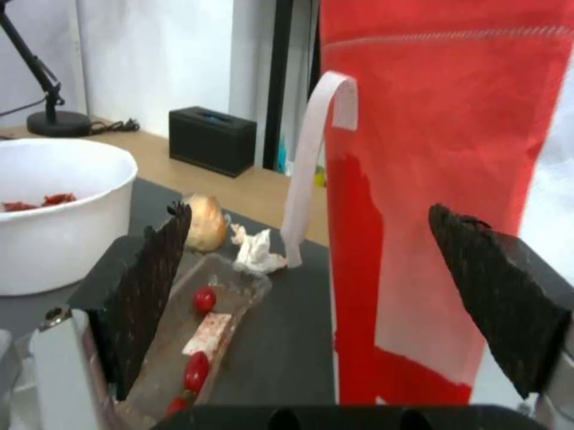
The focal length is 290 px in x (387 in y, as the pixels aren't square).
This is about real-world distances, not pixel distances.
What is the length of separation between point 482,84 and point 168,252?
12.9 centimetres

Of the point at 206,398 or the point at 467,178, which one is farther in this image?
the point at 206,398

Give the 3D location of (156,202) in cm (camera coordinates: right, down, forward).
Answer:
(-26.4, -1.8, 58.3)

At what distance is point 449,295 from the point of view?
12.8cm

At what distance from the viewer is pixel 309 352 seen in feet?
1.183

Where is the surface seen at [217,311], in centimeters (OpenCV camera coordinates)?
(-9.1, 9.3, 37.1)

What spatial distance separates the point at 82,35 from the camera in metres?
0.939

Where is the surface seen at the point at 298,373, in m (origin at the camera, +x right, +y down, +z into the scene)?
(0.011, 0.138, 0.336)

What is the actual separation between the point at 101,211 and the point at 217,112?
1.676 feet

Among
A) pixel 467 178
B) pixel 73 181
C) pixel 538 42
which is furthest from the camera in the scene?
pixel 73 181

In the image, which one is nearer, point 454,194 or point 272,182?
point 454,194

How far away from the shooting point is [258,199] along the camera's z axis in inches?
26.65

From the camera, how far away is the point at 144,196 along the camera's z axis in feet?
1.957

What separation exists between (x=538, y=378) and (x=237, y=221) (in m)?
0.526

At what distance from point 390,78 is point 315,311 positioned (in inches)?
12.49

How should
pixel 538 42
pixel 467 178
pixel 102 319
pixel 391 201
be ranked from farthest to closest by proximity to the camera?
pixel 391 201, pixel 467 178, pixel 538 42, pixel 102 319

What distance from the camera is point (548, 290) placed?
7.5 cm

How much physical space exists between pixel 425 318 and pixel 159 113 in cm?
96.1

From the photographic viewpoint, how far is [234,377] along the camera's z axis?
31.9 centimetres

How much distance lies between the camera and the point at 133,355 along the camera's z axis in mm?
84

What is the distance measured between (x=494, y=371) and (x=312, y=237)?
0.455 m

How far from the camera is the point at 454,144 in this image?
4.79 inches

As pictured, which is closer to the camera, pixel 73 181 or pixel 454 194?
pixel 454 194
